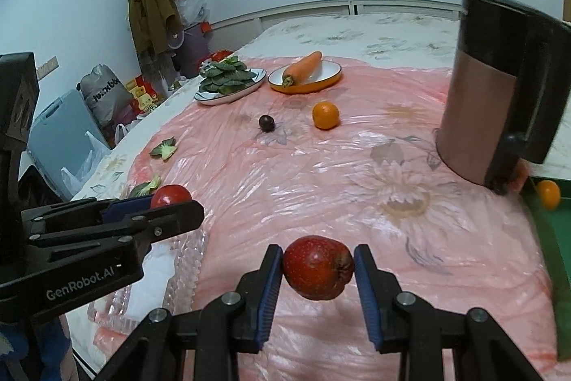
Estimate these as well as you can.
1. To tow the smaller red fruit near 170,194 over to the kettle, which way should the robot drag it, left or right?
Right
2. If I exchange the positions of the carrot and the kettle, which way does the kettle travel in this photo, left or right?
Left
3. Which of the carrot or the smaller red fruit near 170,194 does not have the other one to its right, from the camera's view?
The carrot
